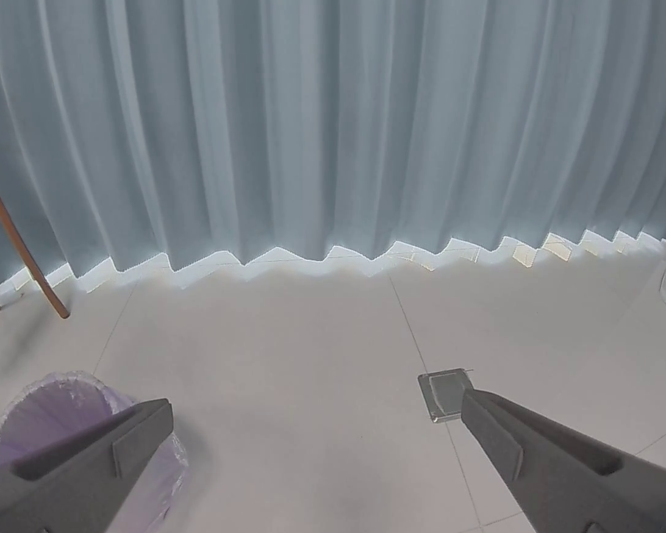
What is the distance between the camera and the surface at (573, 385) (cm)? Round it. Leave out the unit.
63

For the log: distance between the surface at (573, 385) and the surface at (77, 114) (cm)? Round it. Leave out the unit.
139

What's the straight distance from the surface at (462, 110) over to the surface at (44, 224) (cm)? Round it. Leave out the unit.
133

The surface at (77, 114) is how far from the camera (cm)? Round it. Leave out the unit.
60

Estimate depth: the surface at (454, 513). [cm] Round it. Leave out the unit.
45

What's the range from the camera to the surface at (286, 256) (cm)? Round it. Leave out the unit.
103

At what distance from the camera does the surface at (44, 224) appear (cm)? Round it. Leave out the unit.
80

At what distance from the camera does the surface at (462, 110) appear (cm)? Round it. Leave out the unit.
73

